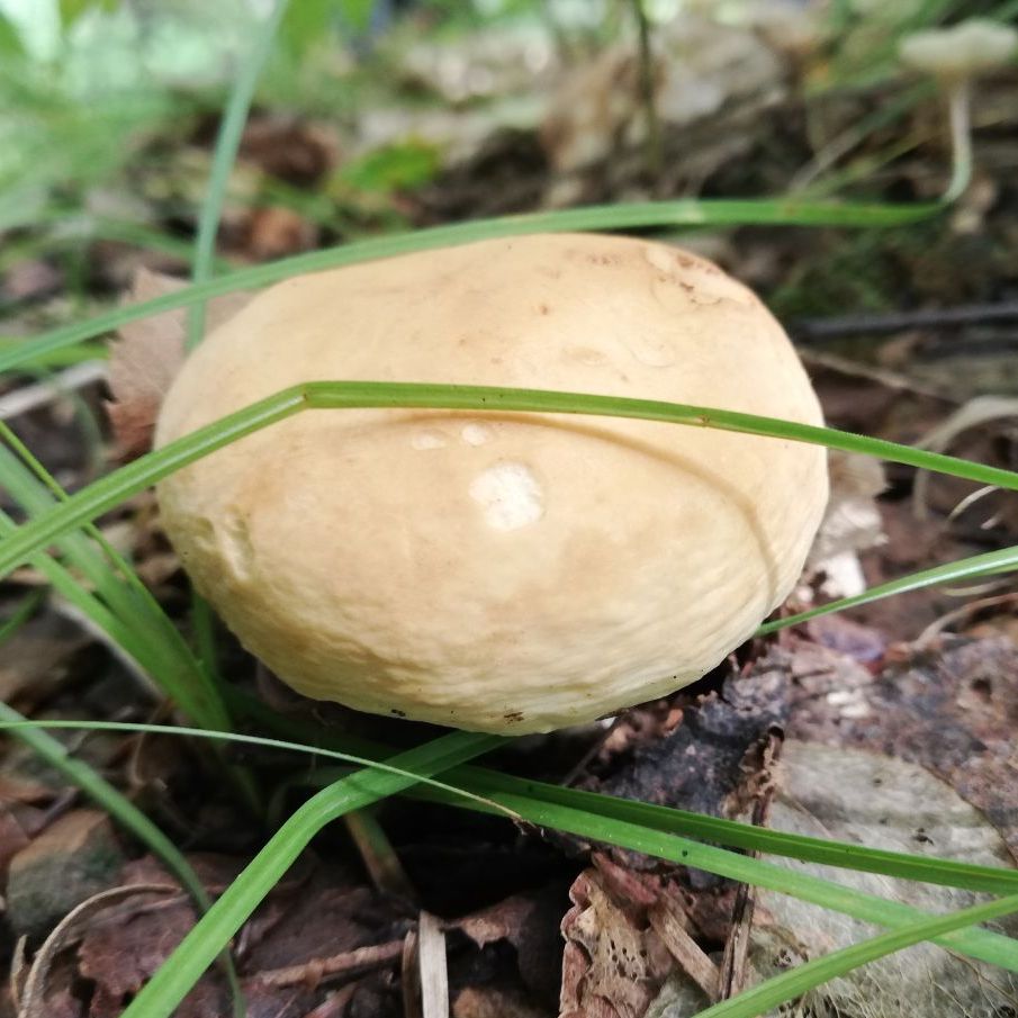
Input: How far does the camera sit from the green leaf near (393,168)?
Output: Looks like 280 mm.
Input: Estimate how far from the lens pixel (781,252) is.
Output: 224 mm.
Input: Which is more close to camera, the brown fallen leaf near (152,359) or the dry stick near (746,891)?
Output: That's the dry stick.
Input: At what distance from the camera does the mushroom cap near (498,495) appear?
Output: Maybe 109 mm.
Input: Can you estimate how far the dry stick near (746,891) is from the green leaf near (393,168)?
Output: Straight line: 209 mm.
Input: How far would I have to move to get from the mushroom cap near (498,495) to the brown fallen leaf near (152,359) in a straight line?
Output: Estimated: 73 mm.
